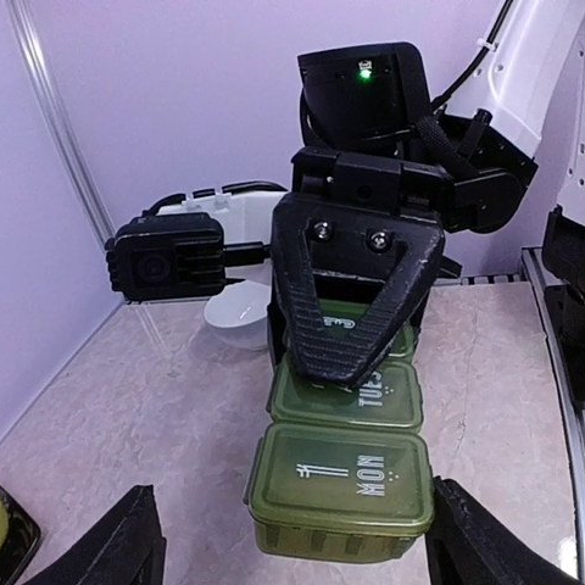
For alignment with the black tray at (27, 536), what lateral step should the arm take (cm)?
27.6 cm left, roughly.
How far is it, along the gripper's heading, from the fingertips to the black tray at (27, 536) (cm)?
I'd say 13.6 cm.
